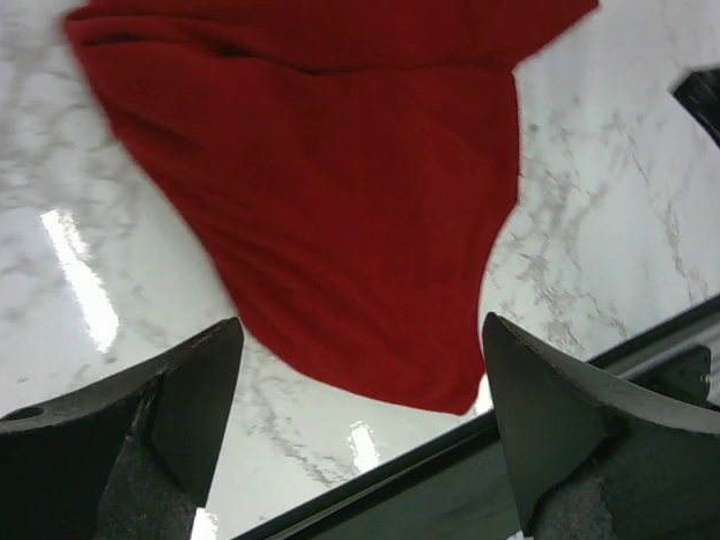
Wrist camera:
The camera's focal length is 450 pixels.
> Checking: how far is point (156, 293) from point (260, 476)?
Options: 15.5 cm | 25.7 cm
15.5 cm
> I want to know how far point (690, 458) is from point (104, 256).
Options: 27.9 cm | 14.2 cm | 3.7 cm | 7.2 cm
27.9 cm
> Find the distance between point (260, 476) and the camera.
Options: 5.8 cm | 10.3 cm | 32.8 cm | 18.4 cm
32.8 cm
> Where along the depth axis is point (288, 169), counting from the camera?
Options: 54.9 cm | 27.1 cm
27.1 cm
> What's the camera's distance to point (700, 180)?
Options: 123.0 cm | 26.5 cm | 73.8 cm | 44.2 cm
44.2 cm
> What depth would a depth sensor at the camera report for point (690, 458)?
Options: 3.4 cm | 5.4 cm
5.4 cm
